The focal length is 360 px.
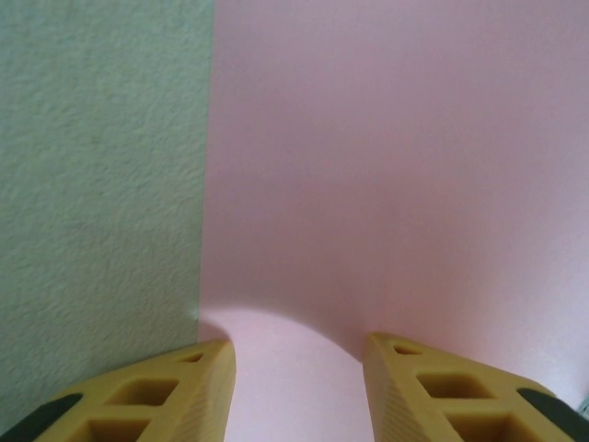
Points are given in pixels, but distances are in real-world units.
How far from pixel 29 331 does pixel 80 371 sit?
1.4 cm

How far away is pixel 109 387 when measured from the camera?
0.218 ft

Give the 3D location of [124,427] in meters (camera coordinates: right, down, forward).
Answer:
(-0.028, 0.035, 0.059)

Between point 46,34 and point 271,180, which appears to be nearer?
point 46,34

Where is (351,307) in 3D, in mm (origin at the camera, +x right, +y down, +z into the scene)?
(18, 26, 107)

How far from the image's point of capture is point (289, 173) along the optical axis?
82mm

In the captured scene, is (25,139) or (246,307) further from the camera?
(246,307)

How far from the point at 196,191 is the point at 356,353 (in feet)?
0.262

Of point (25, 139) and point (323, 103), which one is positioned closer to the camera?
point (25, 139)

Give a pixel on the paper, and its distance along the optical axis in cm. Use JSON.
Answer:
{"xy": [386, 184], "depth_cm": 9.8}

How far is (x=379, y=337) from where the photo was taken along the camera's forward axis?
3.40 inches

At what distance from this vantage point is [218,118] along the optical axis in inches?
2.67

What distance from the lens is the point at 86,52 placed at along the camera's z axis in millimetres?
53

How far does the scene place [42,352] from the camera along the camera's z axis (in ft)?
0.218

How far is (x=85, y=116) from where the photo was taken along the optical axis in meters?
0.056

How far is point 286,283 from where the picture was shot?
94mm

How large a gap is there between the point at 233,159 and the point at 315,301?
4.8cm
